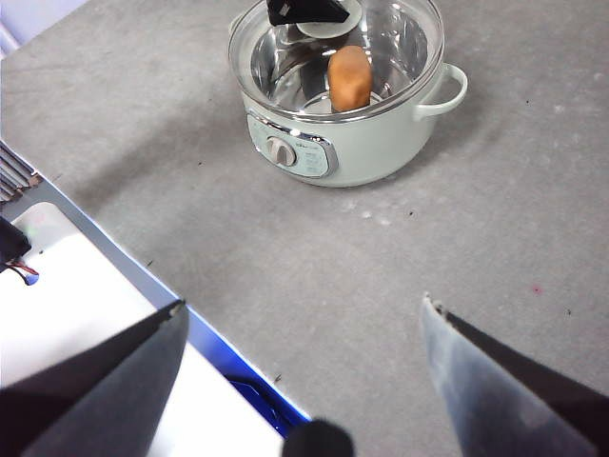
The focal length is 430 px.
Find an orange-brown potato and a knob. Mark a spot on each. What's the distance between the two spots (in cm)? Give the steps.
Orange-brown potato: at (349, 70), depth ≈ 50.7 cm
Knob: at (282, 152), depth ≈ 48.0 cm
Gap across the image ≈ 12.8 cm
Depth gap = 50.7 - 48.0 = 2.7 cm
Total distance = sqrt(gap across the image^2 + depth gap^2) = sqrt(12.8^2 + 2.7^2) = 13.1 cm
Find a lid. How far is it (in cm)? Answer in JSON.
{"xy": [278, 62], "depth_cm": 55.7}
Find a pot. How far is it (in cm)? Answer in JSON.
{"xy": [322, 147], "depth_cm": 45.8}
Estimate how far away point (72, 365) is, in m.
0.087
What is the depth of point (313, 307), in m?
0.479
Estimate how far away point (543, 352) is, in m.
0.428
